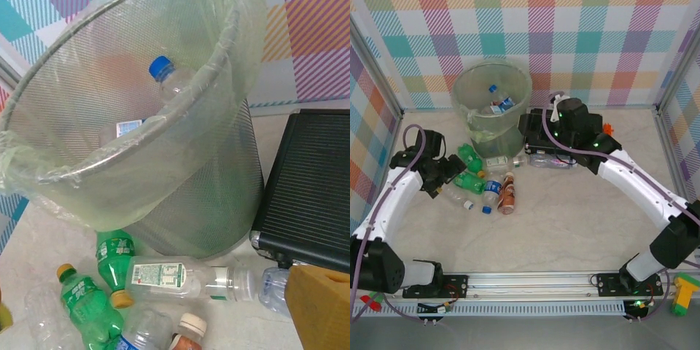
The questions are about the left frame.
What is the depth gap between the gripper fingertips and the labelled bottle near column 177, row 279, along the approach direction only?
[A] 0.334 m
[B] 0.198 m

[B] 0.198 m

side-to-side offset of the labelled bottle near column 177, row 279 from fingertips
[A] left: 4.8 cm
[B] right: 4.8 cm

[B] right: 4.8 cm

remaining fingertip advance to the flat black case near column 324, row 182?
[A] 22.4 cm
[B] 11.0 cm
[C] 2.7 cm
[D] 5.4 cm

[A] 22.4 cm

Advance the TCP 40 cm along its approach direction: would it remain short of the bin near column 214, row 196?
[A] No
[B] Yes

[A] No

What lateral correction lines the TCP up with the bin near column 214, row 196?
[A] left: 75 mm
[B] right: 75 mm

[B] right: 75 mm

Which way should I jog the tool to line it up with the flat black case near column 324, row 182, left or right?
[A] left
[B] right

[B] right

